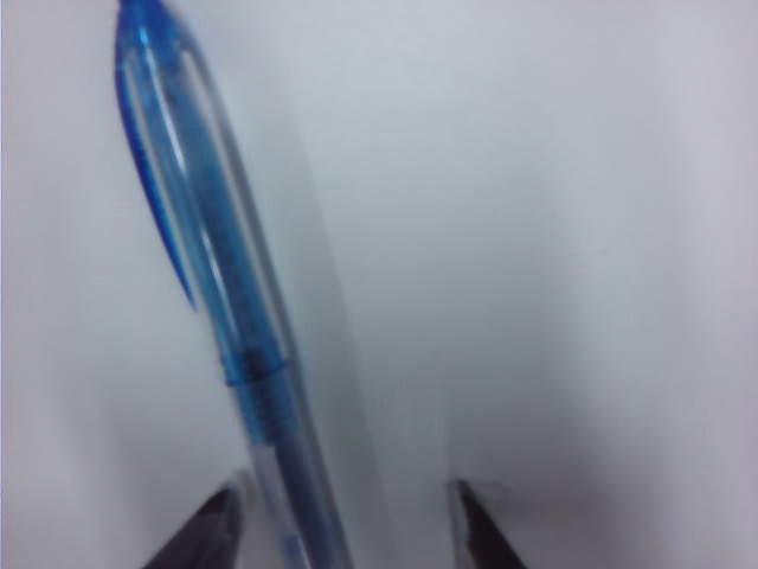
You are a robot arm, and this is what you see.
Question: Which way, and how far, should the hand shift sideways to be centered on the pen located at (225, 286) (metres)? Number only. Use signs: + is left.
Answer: 0.019

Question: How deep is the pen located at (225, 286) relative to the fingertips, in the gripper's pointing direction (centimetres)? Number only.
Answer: 1.6

